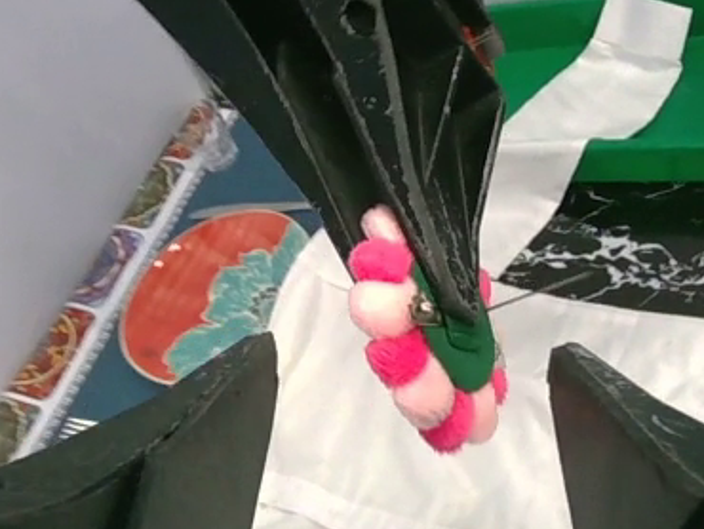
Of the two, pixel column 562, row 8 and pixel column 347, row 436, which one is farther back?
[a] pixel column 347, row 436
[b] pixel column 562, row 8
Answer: [b]
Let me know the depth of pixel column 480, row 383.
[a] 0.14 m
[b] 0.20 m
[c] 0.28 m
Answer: [b]
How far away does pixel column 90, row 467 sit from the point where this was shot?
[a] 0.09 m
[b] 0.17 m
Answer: [a]
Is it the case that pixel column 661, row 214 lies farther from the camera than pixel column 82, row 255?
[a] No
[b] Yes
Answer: [a]
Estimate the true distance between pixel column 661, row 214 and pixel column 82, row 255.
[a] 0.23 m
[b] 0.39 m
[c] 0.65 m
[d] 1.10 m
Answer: [c]
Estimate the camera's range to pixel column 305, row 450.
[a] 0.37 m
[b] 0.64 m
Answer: [b]
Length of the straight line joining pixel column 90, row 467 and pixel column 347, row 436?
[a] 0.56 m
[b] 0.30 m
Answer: [a]
